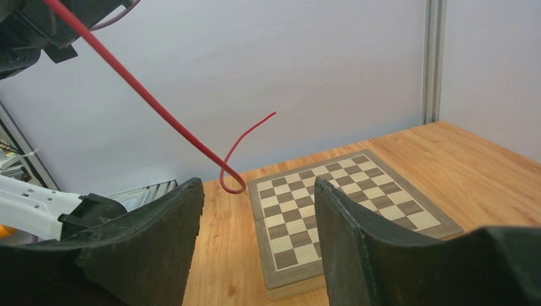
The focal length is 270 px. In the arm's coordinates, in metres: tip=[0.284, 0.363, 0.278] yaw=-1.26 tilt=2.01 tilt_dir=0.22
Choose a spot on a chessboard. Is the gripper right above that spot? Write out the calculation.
Chessboard: pixel (357, 172)
Going straight down, the gripper lands: below the picture
Gap right in the picture ≈ 0.142 m
Gap up in the picture ≈ 0.364 m
Picture right, in the arm's axes = (cos(yaw), sin(yaw)) = (cos(-1.26), sin(-1.26)) = (0.306, -0.952)
Picture up, in the arm's axes = (-sin(yaw), cos(yaw)) = (0.952, 0.306)
Move = gap right × picture right + gap up × picture up = 0.142 × (0.306, -0.952) + 0.364 × (0.952, 0.306) = (0.390, -0.024) m
Goal = tip + move = (0.284, 0.363) + (0.390, -0.024) = (0.674, 0.339) m
Distance to move = √(0.390² + (-0.024)²) = 0.391 m
Lined up (within 0.02 m)? 0.391 ≥ 0.02, so no
